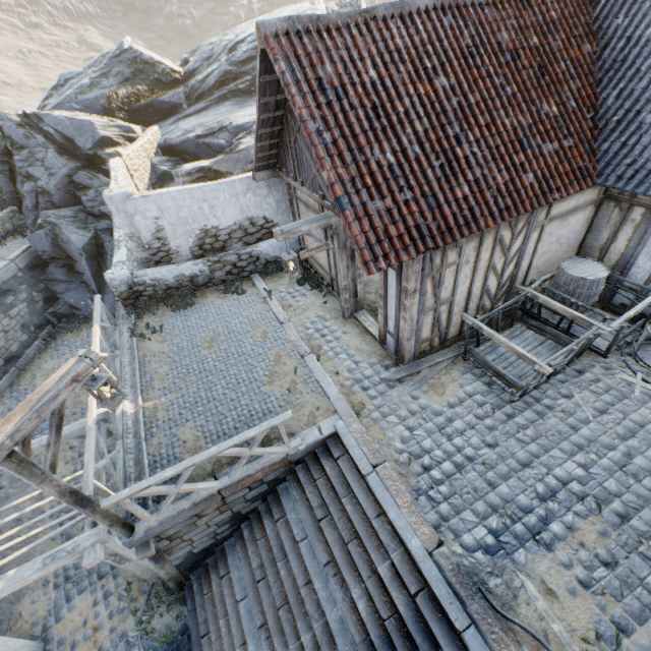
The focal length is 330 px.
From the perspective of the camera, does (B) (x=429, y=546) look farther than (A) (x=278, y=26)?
No

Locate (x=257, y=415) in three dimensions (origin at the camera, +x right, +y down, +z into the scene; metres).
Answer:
(-1.44, 1.91, 6.91)

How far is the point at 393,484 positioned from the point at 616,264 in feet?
23.8

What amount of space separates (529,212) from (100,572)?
12.6 meters

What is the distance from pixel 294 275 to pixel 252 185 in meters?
4.37

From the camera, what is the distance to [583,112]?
6648 mm

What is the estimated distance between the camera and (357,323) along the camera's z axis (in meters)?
8.66

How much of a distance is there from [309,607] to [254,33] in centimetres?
2709

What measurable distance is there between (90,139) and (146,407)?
14885mm

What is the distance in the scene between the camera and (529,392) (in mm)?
6449

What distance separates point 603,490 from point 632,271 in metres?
5.08

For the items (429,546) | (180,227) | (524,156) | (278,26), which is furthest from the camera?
(180,227)

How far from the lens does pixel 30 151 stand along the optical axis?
1482 cm

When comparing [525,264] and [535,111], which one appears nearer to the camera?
[535,111]

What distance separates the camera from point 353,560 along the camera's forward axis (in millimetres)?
5441

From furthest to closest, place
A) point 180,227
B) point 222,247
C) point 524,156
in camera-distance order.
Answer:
point 222,247 → point 180,227 → point 524,156

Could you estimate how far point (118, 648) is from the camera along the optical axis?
6.91 meters

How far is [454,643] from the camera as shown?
4.20m

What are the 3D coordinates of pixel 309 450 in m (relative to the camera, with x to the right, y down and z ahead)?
(-0.31, 2.45, 6.41)

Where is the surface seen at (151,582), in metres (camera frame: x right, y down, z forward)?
(-4.13, 6.08, 7.71)

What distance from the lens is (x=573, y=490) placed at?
519cm

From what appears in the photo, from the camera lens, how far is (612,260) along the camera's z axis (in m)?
7.59

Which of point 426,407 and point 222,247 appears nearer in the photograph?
point 426,407
